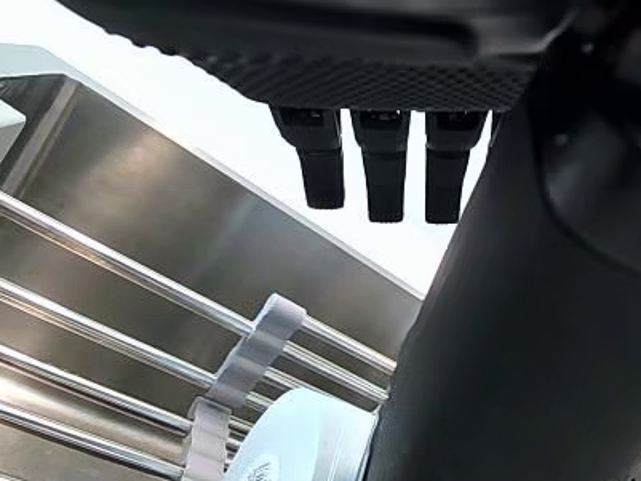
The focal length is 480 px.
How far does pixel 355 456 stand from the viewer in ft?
0.470

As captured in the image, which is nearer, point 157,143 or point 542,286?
point 542,286

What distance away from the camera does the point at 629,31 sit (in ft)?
0.135

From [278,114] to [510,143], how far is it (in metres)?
0.071

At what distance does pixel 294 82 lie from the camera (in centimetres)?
7.3

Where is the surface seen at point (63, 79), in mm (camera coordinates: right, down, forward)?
(-148, -96, 321)

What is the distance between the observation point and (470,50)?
49mm

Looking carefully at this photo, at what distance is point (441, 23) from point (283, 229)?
1.027 ft

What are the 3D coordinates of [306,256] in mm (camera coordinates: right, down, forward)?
(-9, 12, 363)

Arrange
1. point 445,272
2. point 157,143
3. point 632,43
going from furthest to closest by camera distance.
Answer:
point 157,143 > point 445,272 > point 632,43

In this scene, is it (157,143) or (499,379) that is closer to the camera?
(499,379)

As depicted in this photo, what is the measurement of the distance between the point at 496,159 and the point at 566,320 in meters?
0.022

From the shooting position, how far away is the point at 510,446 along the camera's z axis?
0.061 m

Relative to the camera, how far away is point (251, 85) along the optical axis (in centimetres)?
7.6

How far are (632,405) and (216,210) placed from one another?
316 millimetres

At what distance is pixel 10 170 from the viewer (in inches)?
11.96

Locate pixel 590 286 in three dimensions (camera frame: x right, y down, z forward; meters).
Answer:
(0.030, 0.005, 0.048)

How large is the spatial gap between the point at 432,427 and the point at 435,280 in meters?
0.022

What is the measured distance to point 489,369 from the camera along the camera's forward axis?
2.31 inches

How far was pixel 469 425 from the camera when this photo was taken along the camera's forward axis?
63 mm

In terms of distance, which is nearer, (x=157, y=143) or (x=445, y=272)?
(x=445, y=272)

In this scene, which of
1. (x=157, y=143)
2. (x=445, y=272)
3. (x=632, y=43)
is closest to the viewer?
(x=632, y=43)

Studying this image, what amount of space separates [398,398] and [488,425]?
0.018 metres
